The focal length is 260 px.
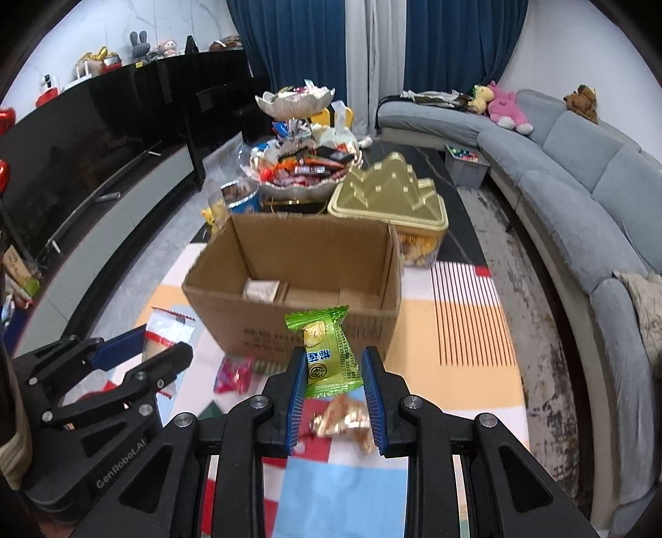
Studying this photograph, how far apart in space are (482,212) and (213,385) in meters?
1.537

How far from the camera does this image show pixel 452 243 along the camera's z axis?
51.1 centimetres

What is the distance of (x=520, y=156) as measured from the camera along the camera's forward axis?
966 millimetres

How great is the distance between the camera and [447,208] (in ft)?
1.965

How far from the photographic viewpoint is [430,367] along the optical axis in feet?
1.098

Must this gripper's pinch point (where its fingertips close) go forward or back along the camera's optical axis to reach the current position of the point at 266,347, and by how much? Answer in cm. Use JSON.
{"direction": "forward", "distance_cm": 17.2}

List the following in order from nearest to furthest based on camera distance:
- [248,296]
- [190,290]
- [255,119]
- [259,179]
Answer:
[190,290] → [248,296] → [259,179] → [255,119]

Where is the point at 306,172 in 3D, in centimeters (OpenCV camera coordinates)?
(-5.9, -23.5, 49.7)

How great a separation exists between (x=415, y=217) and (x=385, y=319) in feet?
0.776

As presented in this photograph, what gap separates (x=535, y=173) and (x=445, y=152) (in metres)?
0.903

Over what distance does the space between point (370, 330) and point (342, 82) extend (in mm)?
2551

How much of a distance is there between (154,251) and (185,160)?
66.2 centimetres

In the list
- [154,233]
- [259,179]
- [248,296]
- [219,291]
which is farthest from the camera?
[154,233]

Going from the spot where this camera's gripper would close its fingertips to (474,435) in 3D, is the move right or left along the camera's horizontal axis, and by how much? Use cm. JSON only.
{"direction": "right", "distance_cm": 4.1}

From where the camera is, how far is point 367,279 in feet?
1.278

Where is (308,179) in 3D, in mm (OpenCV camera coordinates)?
(-55, -224, 510)

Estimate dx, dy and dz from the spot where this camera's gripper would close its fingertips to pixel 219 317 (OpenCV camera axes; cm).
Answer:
(-13.1, 0.0, 13.7)

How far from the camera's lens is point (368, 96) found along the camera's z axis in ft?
6.397

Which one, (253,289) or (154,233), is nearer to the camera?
(253,289)

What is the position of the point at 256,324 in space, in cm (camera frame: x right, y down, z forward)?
(-8.3, 4.2, 26.1)

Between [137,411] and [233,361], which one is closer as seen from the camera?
[137,411]

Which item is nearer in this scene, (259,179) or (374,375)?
(374,375)

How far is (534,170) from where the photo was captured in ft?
2.844

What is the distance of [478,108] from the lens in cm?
157.2

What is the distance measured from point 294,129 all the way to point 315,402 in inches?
36.05

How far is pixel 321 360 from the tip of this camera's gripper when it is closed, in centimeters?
2.1

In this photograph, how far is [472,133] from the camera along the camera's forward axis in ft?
4.524
